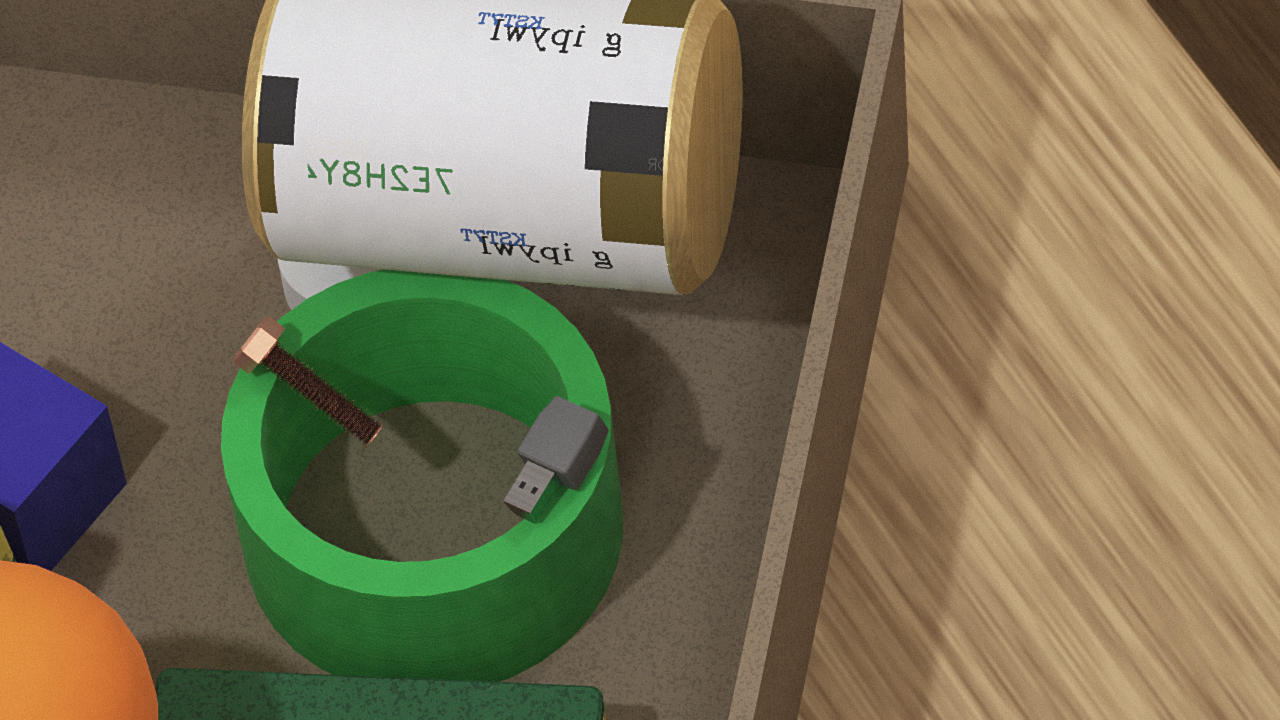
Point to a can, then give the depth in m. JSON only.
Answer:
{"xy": [497, 137], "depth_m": 1.402}

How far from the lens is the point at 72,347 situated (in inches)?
59.31

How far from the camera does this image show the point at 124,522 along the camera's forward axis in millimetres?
1477

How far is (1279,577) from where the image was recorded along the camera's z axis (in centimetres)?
145.2

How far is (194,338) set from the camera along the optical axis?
1.506 meters

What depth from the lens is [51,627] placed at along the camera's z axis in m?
1.318

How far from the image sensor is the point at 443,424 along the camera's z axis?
1487mm

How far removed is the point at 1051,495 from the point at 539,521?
13.8cm

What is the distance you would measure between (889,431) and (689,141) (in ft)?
0.396

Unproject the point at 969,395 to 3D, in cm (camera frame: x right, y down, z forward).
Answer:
(8.3, 0.9, 148.6)

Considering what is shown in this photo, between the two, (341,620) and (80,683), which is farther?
(341,620)

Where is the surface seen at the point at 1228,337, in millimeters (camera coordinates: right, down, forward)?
(149, -6, 1491)

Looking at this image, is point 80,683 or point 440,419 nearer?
point 80,683

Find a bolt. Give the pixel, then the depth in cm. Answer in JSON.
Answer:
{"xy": [303, 380], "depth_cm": 143.4}

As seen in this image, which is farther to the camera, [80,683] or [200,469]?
[200,469]

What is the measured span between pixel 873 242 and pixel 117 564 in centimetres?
20.6

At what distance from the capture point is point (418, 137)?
140.6 centimetres

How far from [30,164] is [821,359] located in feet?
0.814

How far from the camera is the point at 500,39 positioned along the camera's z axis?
140.8 centimetres
